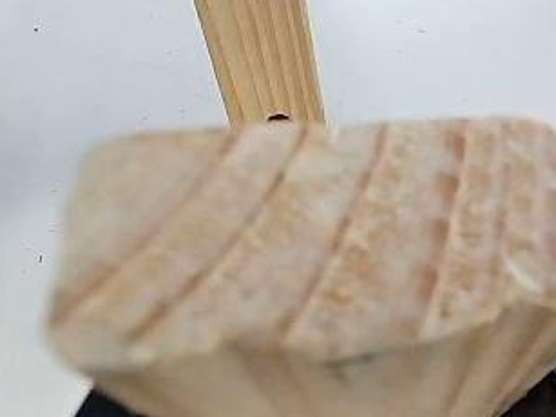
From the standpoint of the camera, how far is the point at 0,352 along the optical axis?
30.8 centimetres

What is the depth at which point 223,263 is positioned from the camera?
5.7cm

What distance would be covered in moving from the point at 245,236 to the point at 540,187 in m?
0.03

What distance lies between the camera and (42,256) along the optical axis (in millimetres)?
358

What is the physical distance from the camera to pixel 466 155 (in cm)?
6.2

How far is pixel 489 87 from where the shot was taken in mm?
442

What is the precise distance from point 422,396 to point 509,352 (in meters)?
0.01

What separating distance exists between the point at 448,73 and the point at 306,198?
17.15 inches

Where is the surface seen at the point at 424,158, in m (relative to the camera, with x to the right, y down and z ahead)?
(0.017, -0.006, 0.063)

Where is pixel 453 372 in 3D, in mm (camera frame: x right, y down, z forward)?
(19, 18, 56)

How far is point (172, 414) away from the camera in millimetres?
61

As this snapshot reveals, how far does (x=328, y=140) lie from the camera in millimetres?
66

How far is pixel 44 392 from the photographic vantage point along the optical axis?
0.29m

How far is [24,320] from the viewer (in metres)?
0.32

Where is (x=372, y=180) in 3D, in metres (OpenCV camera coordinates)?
(0.010, -0.003, 0.062)
